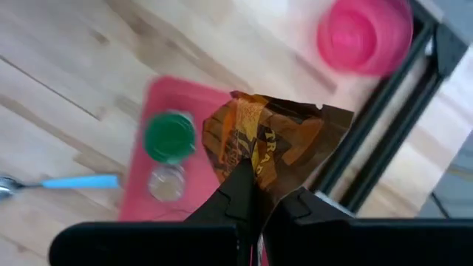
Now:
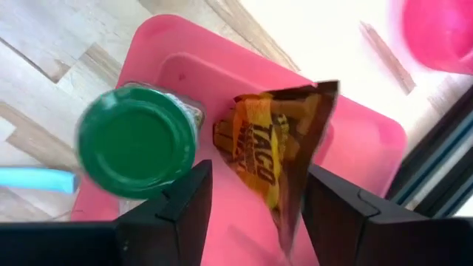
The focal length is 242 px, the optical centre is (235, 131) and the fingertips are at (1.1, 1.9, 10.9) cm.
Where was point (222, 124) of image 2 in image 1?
[214, 122]
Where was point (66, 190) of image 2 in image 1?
[113, 186]
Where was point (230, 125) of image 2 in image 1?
[220, 125]
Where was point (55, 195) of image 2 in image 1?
[106, 191]
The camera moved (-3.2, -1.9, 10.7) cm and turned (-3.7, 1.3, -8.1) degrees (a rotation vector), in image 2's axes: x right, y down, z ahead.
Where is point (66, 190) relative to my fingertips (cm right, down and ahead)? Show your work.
Match in image 1: (113, 186)
Lens distortion: small
With the camera's turn undone = (113, 186) rotated by (3.7, -1.3, 8.1) degrees = (102, 152)
Disparity in y = 152 - 190 = -38 px
Pixels from centre = 152 - 131 = 21 px
Depth = (focal length * move down - pixels from centre * move ahead) / disparity = (242 * (-1.9) - 21 * 10.7) / (-38) = (-459.8 - 224.7) / (-38) = -684.5 / (-38) = 18.0 cm
Right of the camera ≈ -12.7 cm
Down from the camera ≈ 4.5 cm
From the fingertips = (right, down, depth) - fingertips = (-12.7, 4.5, 18.0) - (1.1, 1.9, 10.9) = (-13.8, 2.6, 7.1) cm
If I closed now, would that point be between the fingertips? no
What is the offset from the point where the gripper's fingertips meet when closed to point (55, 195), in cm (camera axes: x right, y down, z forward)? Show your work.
Match in image 1: (106, 191)
Lens distortion: small
With the camera's turn undone = (106, 191) rotated by (3.7, -1.3, 8.1) degrees = (94, 156)
Disparity in x = 94 - 55 = 39 px
Pixels from centre = 94 - 235 = -141 px
Depth = (focal length * move right - pixels from centre * move ahead) / disparity = (242 * (-3.2) - (-141) * 10.7) / 39 = (-774.4 - (-1508.7)) / 39 = 734.3 / 39 = 18.8 cm
Right of the camera ≈ -14.1 cm
Down from the camera ≈ 5.1 cm
From the fingertips = (right, down, depth) - fingertips = (-14.1, 5.1, 18.8) - (1.1, 1.9, 10.9) = (-15.2, 3.2, 7.9) cm
If I closed now, would that point be between the fingertips? no
